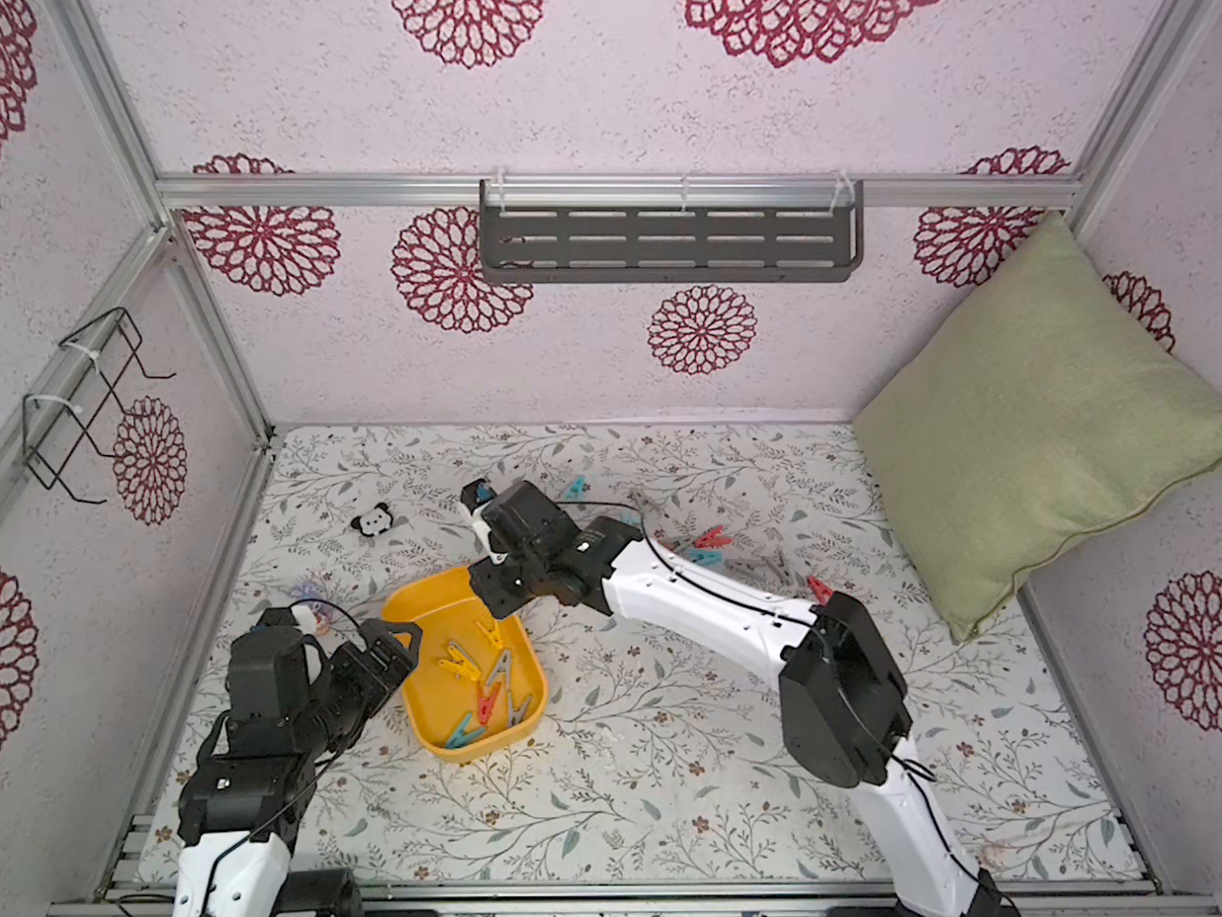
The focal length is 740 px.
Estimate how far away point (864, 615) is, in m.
0.559
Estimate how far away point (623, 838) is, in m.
0.828
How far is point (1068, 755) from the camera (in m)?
0.892
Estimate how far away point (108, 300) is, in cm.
86.6
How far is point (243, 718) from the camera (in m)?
0.579
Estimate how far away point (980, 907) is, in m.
0.652
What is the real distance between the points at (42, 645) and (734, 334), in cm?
99.0
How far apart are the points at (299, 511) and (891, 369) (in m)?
0.956
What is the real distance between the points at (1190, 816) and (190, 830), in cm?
101.2
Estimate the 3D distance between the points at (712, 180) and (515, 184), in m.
0.254
